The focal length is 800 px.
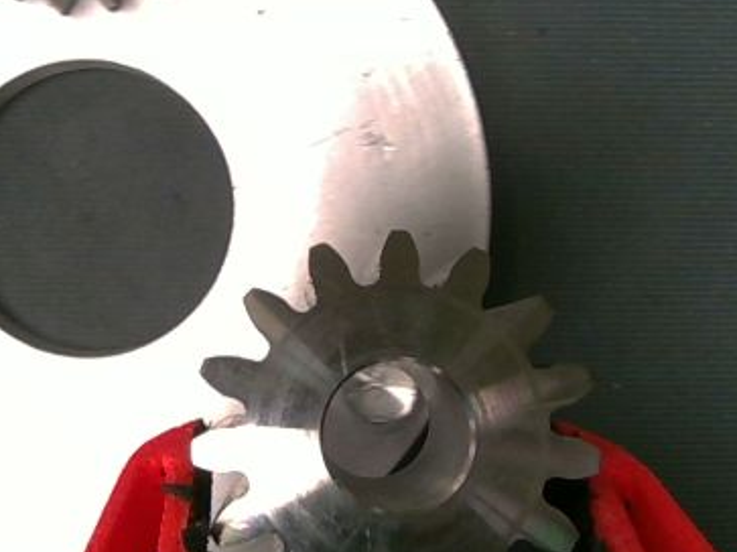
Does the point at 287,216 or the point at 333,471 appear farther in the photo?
the point at 287,216

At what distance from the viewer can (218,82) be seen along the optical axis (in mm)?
134

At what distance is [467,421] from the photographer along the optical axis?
0.079 metres

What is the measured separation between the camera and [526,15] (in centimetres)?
14.6

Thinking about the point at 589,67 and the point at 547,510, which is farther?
the point at 589,67

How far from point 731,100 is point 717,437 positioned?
0.205 feet

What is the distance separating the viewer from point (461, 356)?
8.1cm

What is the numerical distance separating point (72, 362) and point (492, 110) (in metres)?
0.087

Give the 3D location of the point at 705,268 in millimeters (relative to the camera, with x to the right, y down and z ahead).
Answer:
(62, -1, 152)

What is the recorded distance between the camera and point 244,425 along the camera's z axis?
8.2 centimetres

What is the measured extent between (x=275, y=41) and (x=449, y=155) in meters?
0.036

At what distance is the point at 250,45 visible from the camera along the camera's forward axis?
0.134 m

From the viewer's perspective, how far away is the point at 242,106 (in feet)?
0.441

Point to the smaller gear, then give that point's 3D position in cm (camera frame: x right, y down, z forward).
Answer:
[394, 431], at (0.2, 1.5, 8.0)

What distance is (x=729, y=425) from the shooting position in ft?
0.504

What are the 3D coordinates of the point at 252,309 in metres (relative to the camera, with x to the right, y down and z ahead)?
(-0.013, 0.004, 0.085)

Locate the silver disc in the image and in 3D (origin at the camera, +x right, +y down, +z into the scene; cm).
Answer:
(333,110), at (-0.6, -2.8, 13.5)

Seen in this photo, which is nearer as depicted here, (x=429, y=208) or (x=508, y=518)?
(x=508, y=518)

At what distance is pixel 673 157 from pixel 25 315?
121 mm
